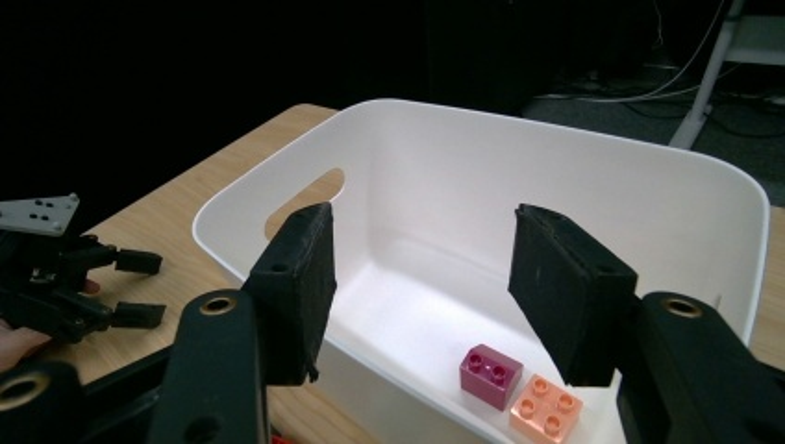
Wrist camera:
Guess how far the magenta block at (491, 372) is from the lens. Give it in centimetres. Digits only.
24.8
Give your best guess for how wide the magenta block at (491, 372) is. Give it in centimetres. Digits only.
3.4
